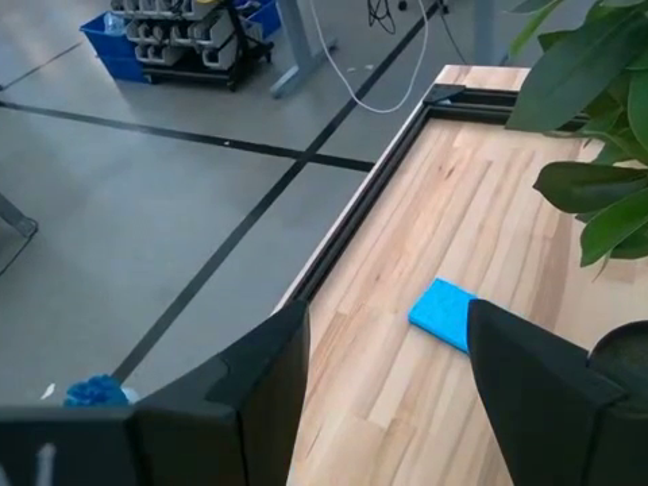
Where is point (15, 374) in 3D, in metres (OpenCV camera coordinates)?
(-1.190, 0.510, 1.749)

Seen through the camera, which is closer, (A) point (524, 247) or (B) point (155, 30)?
(A) point (524, 247)

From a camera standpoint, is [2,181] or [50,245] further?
[2,181]

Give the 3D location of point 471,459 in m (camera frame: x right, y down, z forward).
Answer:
(0.135, 0.197, 0.385)

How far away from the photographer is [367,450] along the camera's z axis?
1.365 ft

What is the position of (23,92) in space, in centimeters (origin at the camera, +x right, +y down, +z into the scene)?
(-255.5, -128.5, 387.8)

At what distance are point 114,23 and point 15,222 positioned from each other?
1689 millimetres

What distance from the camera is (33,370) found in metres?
1.74

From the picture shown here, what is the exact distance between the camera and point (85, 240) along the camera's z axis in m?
2.25

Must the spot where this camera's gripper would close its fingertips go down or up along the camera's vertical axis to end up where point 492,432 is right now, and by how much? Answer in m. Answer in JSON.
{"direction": "down", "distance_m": 0.158}

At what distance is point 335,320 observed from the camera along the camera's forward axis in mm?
528

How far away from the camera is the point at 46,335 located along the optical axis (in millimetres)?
1859

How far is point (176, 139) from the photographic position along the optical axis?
8.991 ft

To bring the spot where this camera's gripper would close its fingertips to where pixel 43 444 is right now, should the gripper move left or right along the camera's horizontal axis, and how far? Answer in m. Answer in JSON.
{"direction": "left", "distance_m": 0.040}

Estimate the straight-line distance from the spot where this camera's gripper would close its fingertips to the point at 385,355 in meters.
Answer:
0.39

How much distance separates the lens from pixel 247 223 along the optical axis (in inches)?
80.19

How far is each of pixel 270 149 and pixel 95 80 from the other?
2214 mm

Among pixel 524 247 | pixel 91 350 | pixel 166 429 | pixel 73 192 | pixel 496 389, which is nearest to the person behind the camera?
pixel 166 429

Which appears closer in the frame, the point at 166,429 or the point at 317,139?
the point at 166,429

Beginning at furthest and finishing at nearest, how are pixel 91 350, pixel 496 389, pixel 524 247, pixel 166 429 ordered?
pixel 91 350 → pixel 524 247 → pixel 496 389 → pixel 166 429

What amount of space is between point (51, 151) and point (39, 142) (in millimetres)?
239

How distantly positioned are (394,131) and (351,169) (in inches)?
13.43

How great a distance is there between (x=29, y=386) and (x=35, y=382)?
2.8 centimetres

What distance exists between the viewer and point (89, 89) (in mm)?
3612

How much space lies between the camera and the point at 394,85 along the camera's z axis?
2.57 meters

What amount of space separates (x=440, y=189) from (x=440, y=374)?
0.29 metres

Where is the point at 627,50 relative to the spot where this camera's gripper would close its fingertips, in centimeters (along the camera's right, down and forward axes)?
(11.1, -10.2, 6.7)
